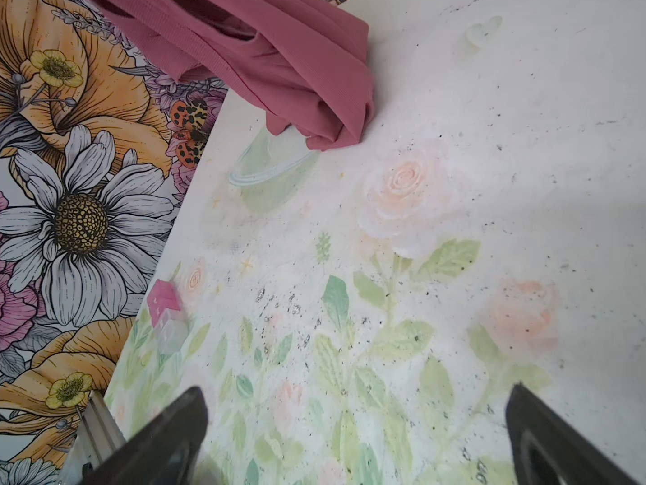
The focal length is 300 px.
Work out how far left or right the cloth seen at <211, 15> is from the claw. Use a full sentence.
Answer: The left-right offset of the cloth seen at <211, 15> with respect to the end effector is 12.7 centimeters left.
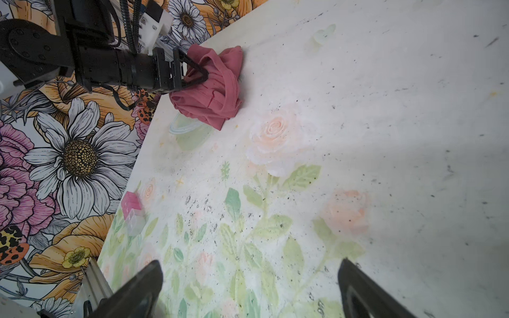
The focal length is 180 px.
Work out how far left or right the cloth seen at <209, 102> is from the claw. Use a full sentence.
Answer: The left-right offset of the cloth seen at <209, 102> with respect to the end effector is 7.5 centimeters left.
